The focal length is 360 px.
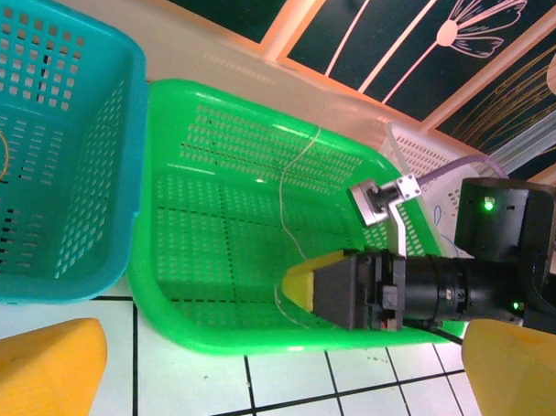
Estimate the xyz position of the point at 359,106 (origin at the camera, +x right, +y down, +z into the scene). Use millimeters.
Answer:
(134, -167, 594)

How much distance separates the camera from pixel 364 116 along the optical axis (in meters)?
0.614

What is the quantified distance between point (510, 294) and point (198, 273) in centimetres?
27.0

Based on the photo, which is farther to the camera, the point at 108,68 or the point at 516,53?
the point at 516,53

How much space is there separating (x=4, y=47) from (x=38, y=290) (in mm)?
253

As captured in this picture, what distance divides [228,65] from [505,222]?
376 mm

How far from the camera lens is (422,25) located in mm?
490

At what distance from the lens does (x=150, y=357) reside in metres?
0.291

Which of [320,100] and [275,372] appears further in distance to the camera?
[320,100]

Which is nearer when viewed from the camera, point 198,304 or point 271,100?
point 198,304

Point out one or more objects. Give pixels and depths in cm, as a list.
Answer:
- teal basket (60, 122): 35.9 cm

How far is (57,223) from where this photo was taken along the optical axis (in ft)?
1.000

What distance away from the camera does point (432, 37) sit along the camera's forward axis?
0.512m

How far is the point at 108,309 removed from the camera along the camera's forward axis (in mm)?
293

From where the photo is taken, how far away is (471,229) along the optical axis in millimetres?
289

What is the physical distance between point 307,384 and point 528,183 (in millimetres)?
266

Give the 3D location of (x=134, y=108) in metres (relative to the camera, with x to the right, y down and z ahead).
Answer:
(-0.115, -0.080, 0.288)

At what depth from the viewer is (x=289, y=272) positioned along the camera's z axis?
1.103 feet
